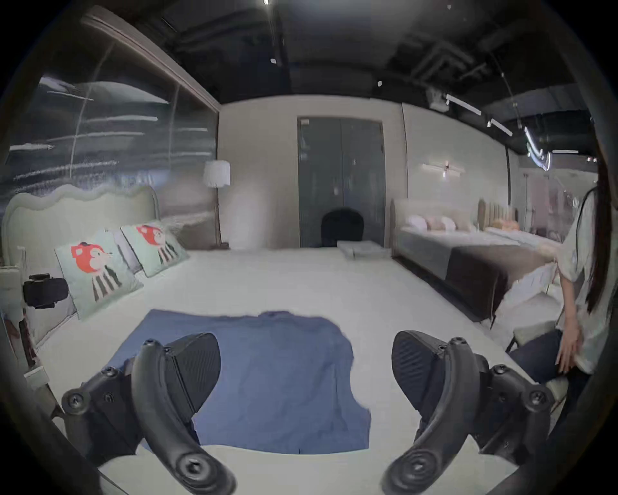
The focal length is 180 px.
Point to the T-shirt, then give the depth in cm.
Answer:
(275, 368), 34.4 cm

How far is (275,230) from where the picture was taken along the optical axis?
9.643ft

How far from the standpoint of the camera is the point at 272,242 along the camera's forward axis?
9.776ft

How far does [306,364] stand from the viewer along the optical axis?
0.357 m

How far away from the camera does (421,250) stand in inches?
80.40

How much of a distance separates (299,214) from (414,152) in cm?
235.1

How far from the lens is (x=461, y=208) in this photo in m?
2.743

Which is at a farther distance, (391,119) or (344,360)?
(391,119)

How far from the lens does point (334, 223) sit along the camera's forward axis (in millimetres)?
2053

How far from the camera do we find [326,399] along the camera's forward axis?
0.266 meters

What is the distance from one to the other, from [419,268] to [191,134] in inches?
139.15

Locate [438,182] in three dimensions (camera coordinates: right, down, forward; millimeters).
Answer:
(2426, -1228, 2737)

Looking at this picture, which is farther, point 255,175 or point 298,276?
point 255,175

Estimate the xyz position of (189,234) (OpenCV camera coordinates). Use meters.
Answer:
(-1.540, -0.181, 2.039)

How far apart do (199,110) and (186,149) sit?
2.469 feet

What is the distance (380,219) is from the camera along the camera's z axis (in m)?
2.952

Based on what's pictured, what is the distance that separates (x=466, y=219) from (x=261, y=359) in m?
3.886

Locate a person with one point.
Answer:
(574, 300)

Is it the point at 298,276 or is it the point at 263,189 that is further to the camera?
the point at 263,189
